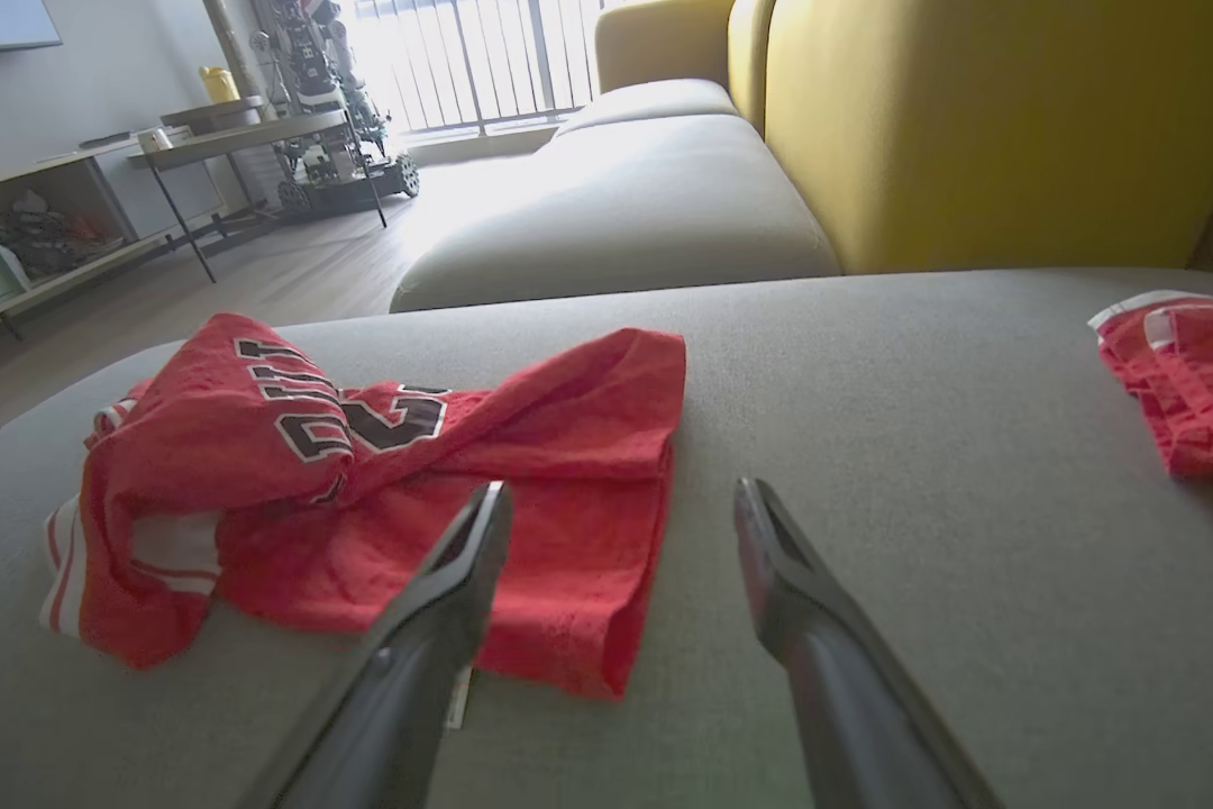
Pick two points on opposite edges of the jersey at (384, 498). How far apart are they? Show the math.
Real size ≈ 22.7 cm
Edge pixels: (82, 479), (666, 516)
Size in pixels = √((666 − 82)² + (516 − 479)²) = 585 px
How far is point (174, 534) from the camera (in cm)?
22.8
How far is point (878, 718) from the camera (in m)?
0.06
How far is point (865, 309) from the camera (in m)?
0.39
